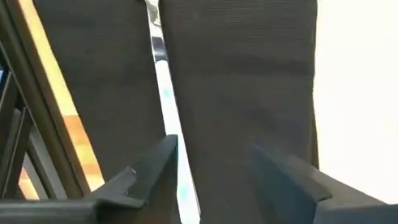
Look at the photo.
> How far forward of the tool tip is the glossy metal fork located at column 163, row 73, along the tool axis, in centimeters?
4 centimeters
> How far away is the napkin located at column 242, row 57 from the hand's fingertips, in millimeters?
49 millimeters
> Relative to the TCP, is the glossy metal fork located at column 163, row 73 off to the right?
Nope
